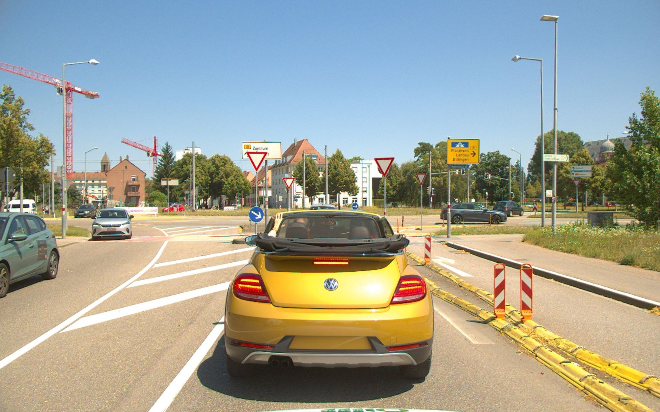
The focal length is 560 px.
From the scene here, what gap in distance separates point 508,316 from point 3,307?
7.78 metres

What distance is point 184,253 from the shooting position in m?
18.0

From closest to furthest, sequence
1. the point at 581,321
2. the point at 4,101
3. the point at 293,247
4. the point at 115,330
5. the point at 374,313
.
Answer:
the point at 374,313, the point at 293,247, the point at 115,330, the point at 581,321, the point at 4,101

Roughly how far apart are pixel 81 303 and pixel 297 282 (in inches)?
234

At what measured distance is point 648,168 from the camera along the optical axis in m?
24.3

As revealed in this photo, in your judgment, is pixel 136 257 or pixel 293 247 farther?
pixel 136 257

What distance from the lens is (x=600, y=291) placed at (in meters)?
10.0

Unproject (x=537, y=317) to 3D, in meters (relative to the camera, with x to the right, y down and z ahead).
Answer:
(2.79, 1.51, 7.68)

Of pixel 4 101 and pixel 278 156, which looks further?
pixel 4 101

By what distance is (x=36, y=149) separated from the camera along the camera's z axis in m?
35.4

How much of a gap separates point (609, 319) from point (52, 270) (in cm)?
1101

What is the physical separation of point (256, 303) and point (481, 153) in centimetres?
2259

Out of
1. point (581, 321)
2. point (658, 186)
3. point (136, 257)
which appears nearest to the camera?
point (581, 321)

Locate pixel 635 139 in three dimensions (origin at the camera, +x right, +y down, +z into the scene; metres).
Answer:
(13.05, -2.62, 24.16)

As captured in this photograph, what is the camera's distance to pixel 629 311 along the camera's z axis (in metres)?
8.28

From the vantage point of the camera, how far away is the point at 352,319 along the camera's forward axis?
4153 mm

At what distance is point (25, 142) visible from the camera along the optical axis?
34.7 meters

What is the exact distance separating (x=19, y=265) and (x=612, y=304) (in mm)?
10347

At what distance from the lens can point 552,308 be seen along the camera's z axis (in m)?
8.32

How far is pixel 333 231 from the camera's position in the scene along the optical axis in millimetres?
5713

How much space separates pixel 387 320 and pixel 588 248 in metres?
13.2

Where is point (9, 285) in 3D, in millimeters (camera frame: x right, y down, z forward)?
(-5848, 1423, 9951)

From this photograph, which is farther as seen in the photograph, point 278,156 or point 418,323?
point 278,156
